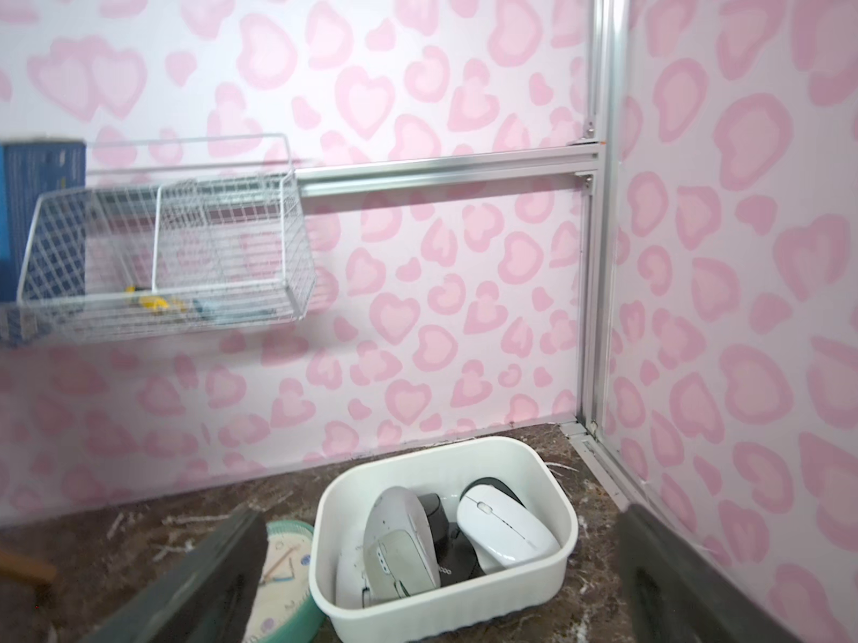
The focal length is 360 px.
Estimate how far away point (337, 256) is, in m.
0.499
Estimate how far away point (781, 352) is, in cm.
31.5
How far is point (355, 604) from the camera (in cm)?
34.2
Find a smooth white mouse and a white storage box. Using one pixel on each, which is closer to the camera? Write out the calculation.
Smooth white mouse: pixel (497, 523), depth ≈ 35.4 cm
White storage box: pixel (440, 470), depth ≈ 44.3 cm
Compare the depths: 35.4 < 44.3
Closer: smooth white mouse
